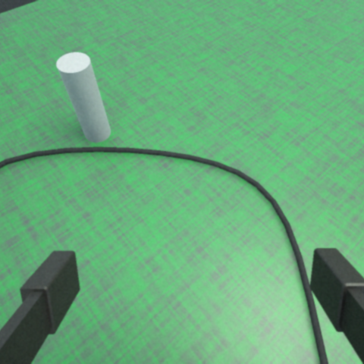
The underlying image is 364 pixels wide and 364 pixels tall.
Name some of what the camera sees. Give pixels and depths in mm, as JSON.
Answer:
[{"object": "cylinder", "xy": [84, 94], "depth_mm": 244}]

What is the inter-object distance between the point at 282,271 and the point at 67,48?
348 mm

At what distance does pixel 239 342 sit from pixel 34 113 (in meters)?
0.282

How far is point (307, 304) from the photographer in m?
0.210

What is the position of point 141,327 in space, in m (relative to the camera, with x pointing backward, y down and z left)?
(-0.204, 0.098, 0.027)

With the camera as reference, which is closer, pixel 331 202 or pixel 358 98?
pixel 331 202

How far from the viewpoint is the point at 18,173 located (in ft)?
0.893

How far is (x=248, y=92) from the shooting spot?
1.086ft

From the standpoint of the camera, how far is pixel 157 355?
19.5 centimetres

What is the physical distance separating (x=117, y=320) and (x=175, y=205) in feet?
0.318

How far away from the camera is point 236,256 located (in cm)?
23.0

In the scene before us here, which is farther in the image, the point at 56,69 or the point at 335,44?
the point at 335,44

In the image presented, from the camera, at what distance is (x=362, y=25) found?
1.328 ft

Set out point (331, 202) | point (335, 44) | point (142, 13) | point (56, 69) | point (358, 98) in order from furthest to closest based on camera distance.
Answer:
1. point (142, 13)
2. point (335, 44)
3. point (56, 69)
4. point (358, 98)
5. point (331, 202)

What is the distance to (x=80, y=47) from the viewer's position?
1.230 ft

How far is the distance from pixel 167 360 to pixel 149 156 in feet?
0.544

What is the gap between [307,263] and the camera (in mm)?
226

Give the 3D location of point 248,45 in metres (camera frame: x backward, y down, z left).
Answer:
(-0.378, -0.172, -0.084)
